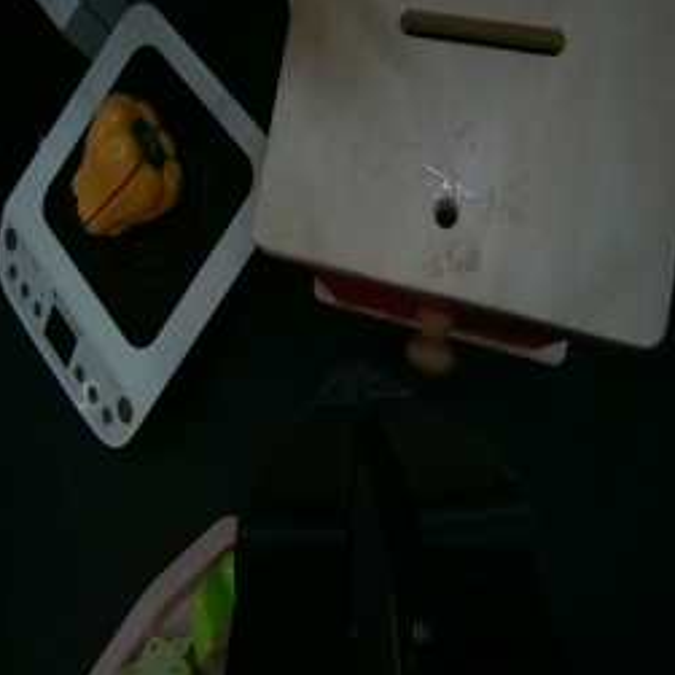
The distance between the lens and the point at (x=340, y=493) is 7.8 centimeters.
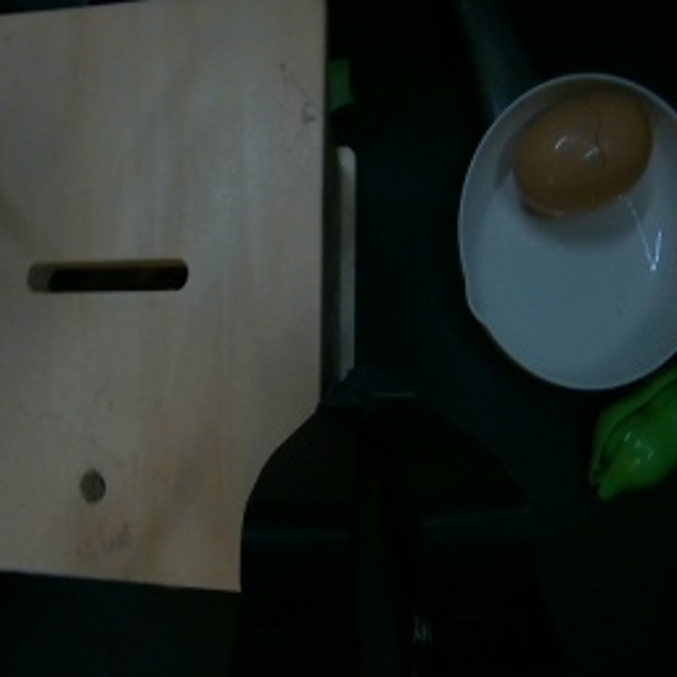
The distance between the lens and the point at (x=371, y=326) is 24.6 centimeters.
